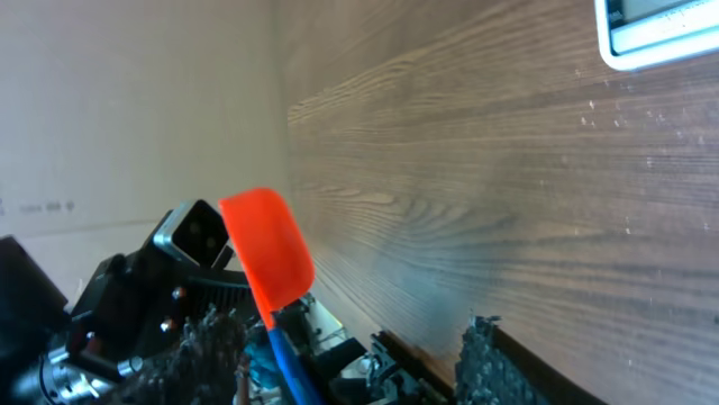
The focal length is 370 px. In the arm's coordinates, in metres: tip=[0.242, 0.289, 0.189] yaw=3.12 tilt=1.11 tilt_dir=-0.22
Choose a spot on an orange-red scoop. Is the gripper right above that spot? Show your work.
Orange-red scoop: pixel (261, 224)
Where the gripper would land: (712, 227)
Error right in the picture: about -0.089 m
Error up in the picture: about 0.004 m
Picture right, in the arm's axes = (cos(yaw), sin(yaw)) = (cos(3.12), sin(3.12)) = (-1.000, 0.022)
Picture up, in the arm's axes = (-sin(yaw), cos(yaw)) = (-0.022, -1.000)
Move = error right * picture right + error up * picture up = -0.089 * (-1.000, 0.022) + 0.004 * (-0.022, -1.000) = (0.089, -0.006) m
Target = tip + move = (0.242, 0.289) + (0.089, -0.006) = (0.331, 0.283) m
Distance to move = sqrt(0.089^2 + (-0.006)^2) = 0.089 m
Lined up (within 0.02 m)? 0.089 >= 0.02, so no
